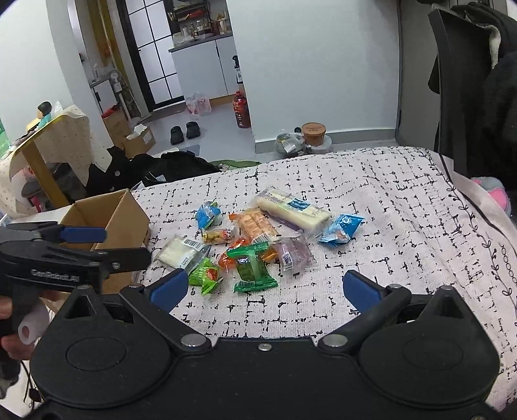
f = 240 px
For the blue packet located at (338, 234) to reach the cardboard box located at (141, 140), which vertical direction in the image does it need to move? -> Up.
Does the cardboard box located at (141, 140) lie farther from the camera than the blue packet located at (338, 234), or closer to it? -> Farther.
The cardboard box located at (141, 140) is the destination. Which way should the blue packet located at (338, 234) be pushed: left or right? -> Left.
